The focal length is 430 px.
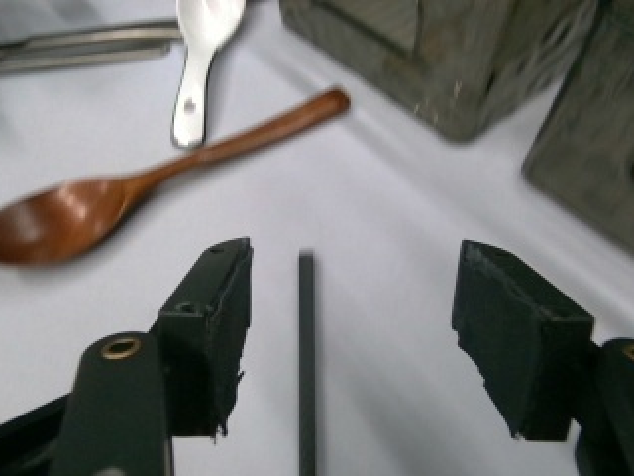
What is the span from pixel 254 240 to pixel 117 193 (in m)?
0.066

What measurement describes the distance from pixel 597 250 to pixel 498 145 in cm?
6.3

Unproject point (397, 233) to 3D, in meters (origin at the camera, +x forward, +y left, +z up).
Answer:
(0.182, -0.034, 0.002)

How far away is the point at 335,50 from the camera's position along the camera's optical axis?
0.776 ft

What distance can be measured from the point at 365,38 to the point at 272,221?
101mm

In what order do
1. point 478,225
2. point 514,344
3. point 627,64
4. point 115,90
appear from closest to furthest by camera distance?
point 514,344 < point 627,64 < point 478,225 < point 115,90

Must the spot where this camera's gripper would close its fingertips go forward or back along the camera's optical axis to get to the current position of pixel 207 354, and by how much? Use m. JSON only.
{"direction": "back", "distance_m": 0.043}

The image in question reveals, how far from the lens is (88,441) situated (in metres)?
0.049

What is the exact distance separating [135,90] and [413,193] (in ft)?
0.564

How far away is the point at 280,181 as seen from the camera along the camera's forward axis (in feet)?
0.664

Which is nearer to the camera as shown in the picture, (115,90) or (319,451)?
(319,451)

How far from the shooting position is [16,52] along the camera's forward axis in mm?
273

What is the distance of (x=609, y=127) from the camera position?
143 millimetres

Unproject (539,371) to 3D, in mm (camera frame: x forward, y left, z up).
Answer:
(70, -36, -22)

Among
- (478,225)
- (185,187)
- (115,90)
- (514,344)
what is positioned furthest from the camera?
(115,90)

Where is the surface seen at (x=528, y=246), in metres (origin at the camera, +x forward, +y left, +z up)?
(0.174, -0.085, -0.004)

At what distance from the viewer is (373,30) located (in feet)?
0.664

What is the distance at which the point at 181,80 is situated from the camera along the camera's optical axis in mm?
229

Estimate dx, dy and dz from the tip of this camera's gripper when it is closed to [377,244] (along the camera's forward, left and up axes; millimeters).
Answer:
(68, -18, 4)

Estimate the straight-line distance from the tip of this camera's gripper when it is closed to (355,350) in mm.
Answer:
57

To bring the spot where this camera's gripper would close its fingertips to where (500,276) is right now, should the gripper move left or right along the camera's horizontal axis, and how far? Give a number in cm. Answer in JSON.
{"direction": "right", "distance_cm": 2.8}

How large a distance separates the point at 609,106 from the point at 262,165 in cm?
13.9

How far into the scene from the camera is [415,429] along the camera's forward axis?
0.142 meters

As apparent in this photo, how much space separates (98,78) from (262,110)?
11.2 cm

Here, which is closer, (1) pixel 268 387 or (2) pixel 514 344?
(2) pixel 514 344

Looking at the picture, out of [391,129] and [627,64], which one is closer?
[627,64]

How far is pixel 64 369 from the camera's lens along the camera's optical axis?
0.533 feet
